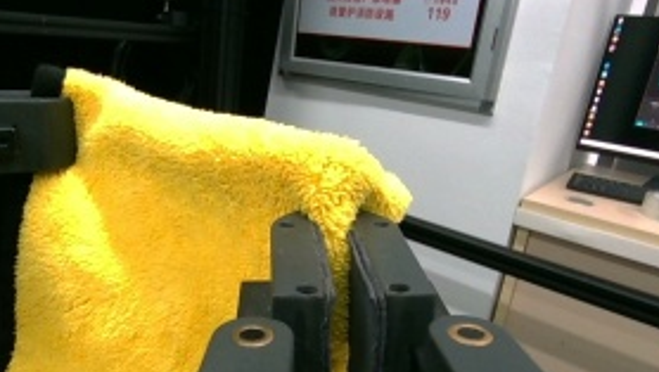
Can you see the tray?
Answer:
No.
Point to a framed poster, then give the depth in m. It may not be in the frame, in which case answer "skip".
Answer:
(399, 8), 1.29 m
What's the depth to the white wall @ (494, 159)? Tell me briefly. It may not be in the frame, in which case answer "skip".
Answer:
About 1.22 m from the camera.
